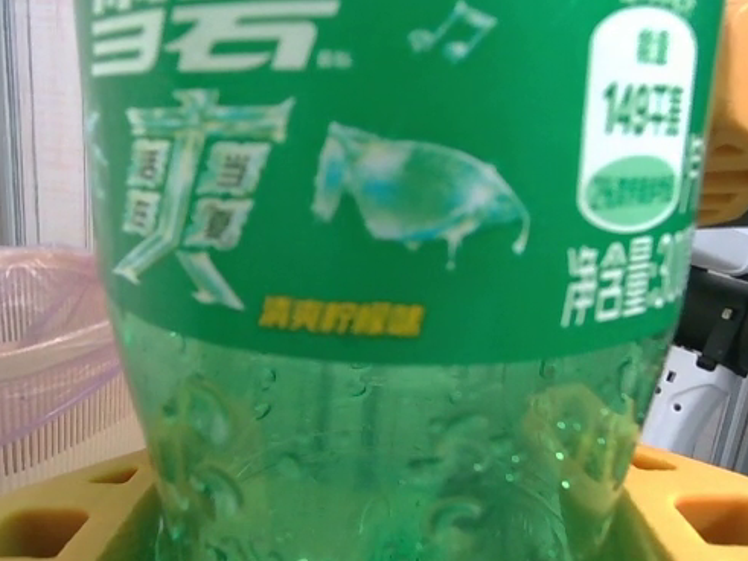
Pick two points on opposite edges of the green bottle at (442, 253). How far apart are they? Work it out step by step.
Actual span ≈ 6.3 cm
Endpoints: (99, 253), (689, 253)
Span in the image = 689 − 99 = 590 px
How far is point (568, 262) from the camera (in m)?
0.055
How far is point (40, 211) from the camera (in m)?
0.827
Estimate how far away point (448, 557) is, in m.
0.059
